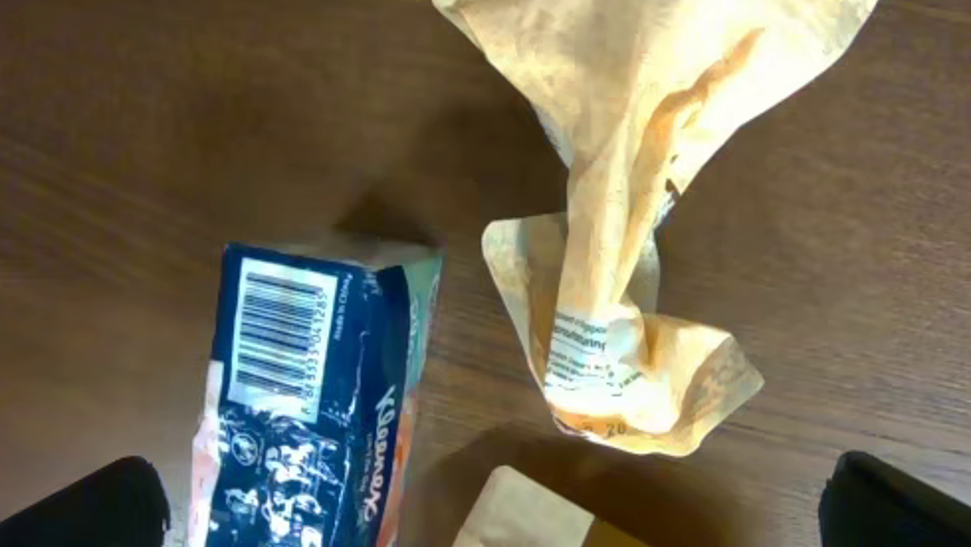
(1) If I put my fingers on the right side of the tan paper packet at x=654, y=32, from the camera's view, are they between the tan paper packet at x=654, y=32 and the blue packet at x=323, y=310?
A) yes B) no
Solution: B
(2) If I poke the left side of the blue packet at x=323, y=310, as seen in the image, does it move closer to the tan paper packet at x=654, y=32?
A) yes B) no
Solution: A
(3) Ranking the objects by how close they appear to the image's bottom edge, closest first, does the blue packet at x=323, y=310 rank above the tan paper packet at x=654, y=32?
A) yes B) no
Solution: A
